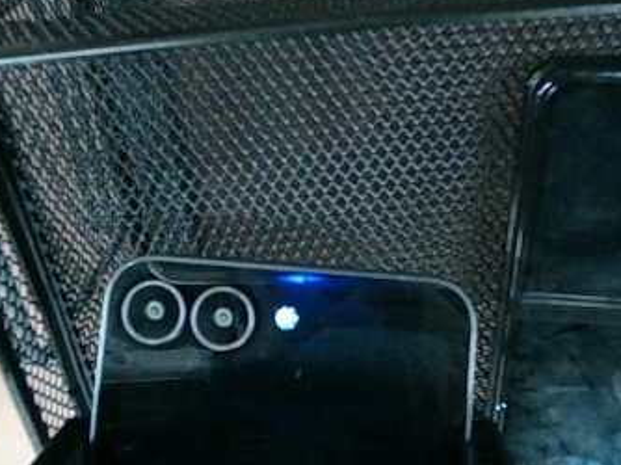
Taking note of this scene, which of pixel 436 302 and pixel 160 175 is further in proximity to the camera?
pixel 160 175

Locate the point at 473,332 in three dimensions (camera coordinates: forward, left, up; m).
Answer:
(0.146, -0.033, -0.020)

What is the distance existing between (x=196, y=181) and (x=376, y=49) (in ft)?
0.30

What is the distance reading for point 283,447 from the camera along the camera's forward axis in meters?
0.15

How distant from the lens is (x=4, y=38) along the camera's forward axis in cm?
13.2

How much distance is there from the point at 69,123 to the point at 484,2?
4.62 inches

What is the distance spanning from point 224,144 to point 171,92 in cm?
3.0

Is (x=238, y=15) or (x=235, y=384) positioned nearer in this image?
(x=238, y=15)

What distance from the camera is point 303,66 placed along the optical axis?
274 mm

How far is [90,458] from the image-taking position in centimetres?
14.7

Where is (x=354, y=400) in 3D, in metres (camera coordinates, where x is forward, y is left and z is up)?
(0.146, -0.009, -0.033)

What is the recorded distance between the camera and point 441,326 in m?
0.15

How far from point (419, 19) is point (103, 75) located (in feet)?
0.43

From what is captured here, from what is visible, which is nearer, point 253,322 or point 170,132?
point 253,322

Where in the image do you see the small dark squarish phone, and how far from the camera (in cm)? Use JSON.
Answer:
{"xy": [274, 426], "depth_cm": 14.7}

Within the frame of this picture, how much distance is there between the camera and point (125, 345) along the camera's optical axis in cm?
14.6

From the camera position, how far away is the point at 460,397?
0.478 feet

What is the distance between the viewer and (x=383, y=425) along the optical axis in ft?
0.48
